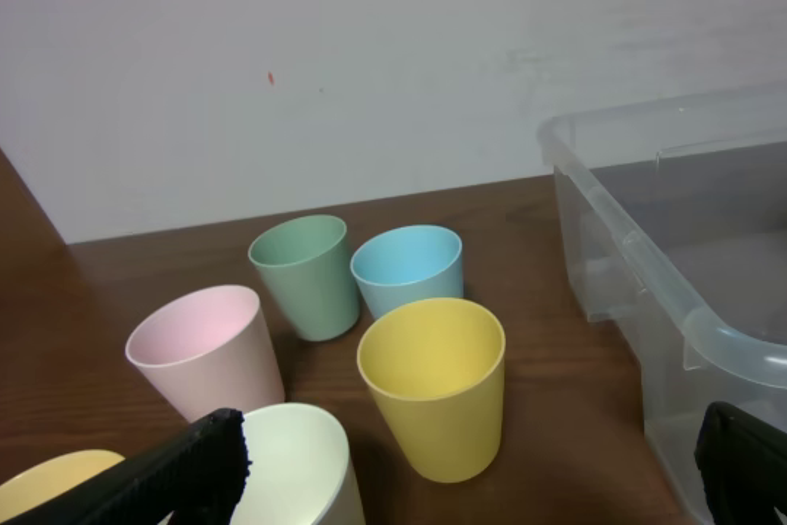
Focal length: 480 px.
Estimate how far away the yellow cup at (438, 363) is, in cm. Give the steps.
Actual span ≈ 9.9 cm
Endpoints: (408, 305), (490, 462)
Span in the image = √((490 - 408)² + (462 - 305)²) = 177 px
Depth = focal length × actual span / span in the image = 480 × 9.9 / 177 = 26.8 cm
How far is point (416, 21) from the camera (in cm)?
49.7
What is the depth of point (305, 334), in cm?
38.7
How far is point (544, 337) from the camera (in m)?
0.357
